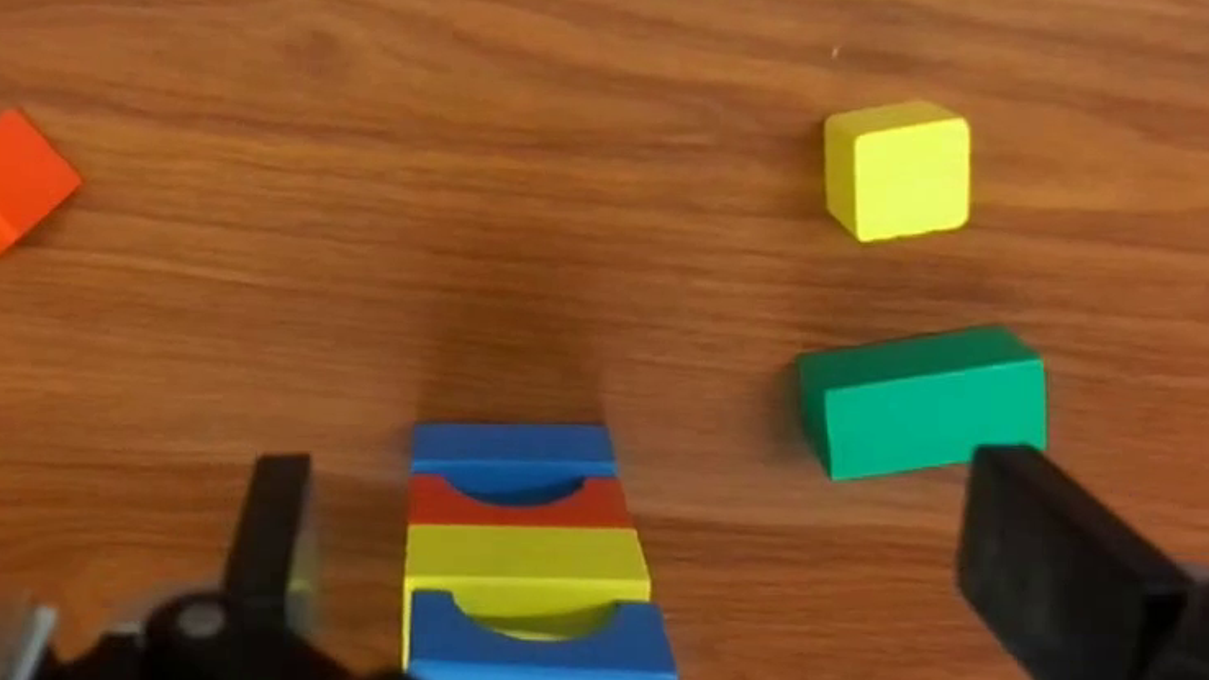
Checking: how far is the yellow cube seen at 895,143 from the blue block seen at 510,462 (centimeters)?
13.5 cm
